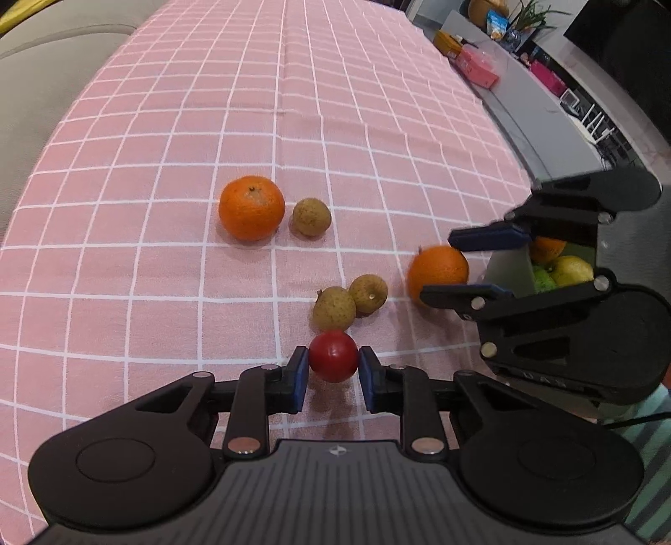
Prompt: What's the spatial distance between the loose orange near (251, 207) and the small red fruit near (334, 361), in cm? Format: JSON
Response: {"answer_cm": 10.2}

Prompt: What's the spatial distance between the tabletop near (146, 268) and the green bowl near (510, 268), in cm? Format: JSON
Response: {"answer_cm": 23.5}

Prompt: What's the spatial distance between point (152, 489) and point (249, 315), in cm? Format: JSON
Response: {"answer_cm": 14.6}

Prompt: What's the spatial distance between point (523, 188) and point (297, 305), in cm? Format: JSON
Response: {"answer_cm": 34.5}

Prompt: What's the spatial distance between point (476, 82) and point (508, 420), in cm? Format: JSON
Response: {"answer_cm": 213.1}

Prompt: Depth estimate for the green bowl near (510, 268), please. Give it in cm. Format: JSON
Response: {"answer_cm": 18.1}

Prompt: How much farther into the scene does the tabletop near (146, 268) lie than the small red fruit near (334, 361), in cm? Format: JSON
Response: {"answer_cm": 3.3}

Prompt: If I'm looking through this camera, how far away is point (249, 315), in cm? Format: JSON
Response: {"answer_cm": 18.4}

